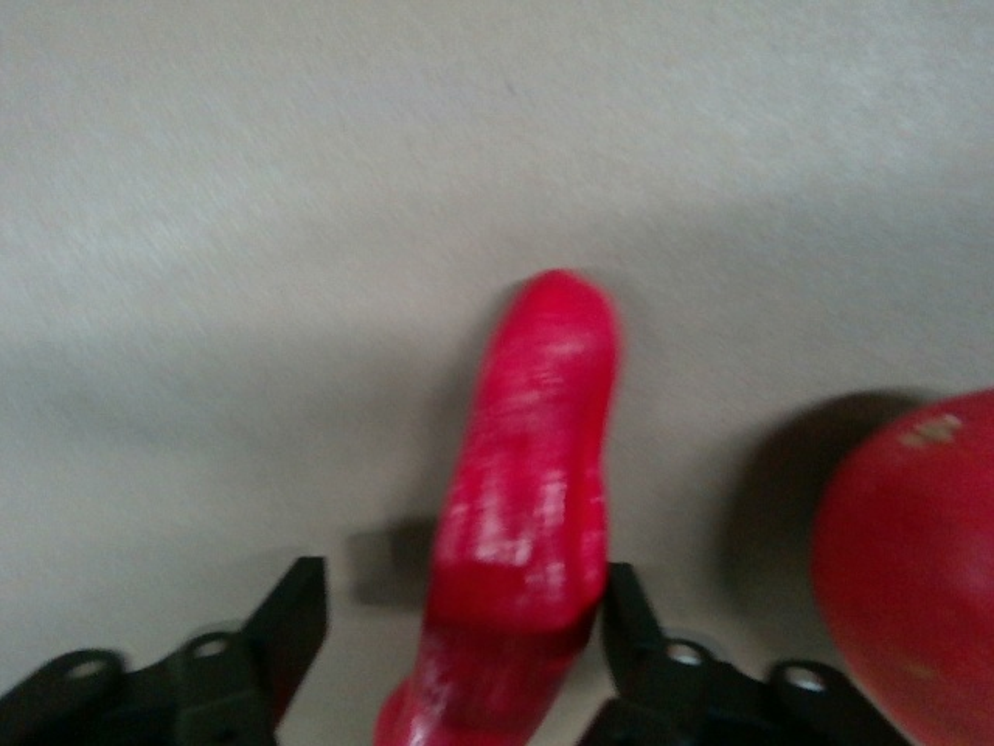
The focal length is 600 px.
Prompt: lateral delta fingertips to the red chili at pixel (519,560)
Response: 0.5in to the right

